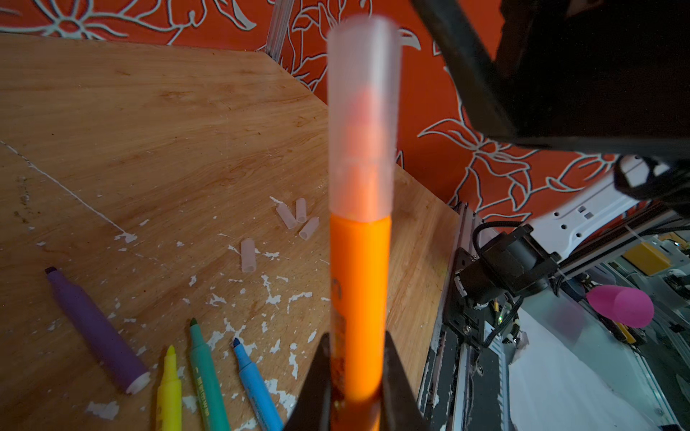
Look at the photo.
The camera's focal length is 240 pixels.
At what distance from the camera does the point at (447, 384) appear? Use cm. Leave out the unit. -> 30.9
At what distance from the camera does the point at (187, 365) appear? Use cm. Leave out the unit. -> 20.7
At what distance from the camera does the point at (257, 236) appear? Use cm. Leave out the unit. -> 31.6
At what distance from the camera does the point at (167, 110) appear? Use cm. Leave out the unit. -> 38.7
